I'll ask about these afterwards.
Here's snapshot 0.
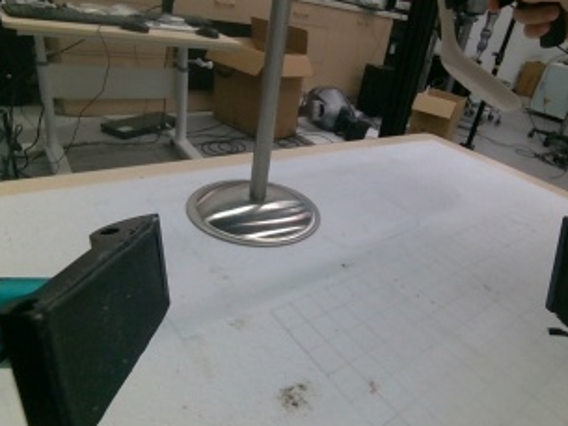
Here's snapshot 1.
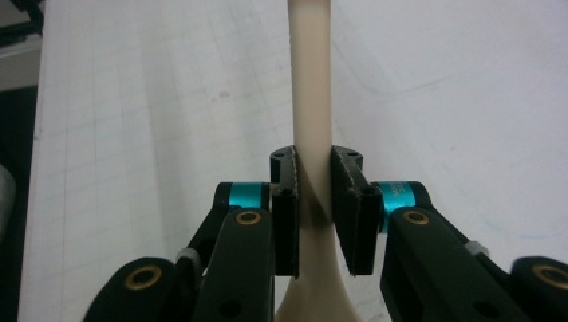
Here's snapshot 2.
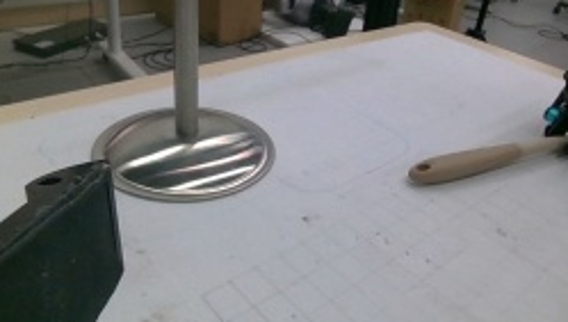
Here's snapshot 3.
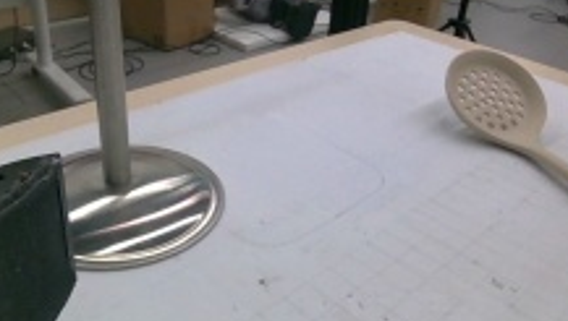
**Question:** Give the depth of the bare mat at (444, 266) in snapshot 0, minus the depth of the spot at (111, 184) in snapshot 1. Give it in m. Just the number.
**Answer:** 0.21

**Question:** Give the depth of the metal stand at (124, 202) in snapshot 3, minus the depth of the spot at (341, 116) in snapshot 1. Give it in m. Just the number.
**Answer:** 0.17

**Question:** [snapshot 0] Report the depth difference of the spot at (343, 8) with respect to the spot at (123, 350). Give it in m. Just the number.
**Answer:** 3.03

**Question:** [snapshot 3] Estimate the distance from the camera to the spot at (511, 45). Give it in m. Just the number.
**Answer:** 2.83

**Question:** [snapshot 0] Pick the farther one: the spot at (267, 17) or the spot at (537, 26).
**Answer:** spot at (267, 17)

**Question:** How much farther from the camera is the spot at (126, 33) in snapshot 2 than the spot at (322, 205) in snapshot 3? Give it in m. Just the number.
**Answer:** 2.08

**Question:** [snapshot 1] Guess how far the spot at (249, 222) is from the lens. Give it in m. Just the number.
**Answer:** 0.07

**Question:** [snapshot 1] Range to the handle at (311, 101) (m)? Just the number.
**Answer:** 0.09

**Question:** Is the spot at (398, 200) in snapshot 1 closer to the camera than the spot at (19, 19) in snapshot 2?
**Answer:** yes

